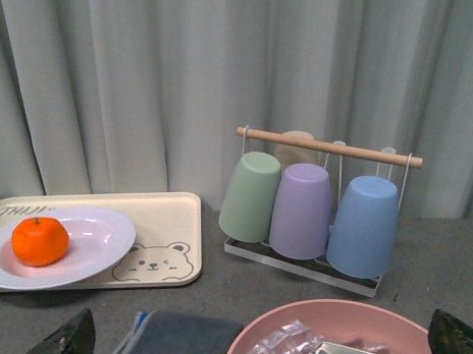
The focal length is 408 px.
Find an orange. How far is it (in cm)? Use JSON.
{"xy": [41, 240], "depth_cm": 55.5}
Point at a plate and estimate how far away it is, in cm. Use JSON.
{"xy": [102, 246], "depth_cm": 62.6}
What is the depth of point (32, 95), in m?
0.632
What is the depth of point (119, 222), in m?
0.638
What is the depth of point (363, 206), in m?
0.451
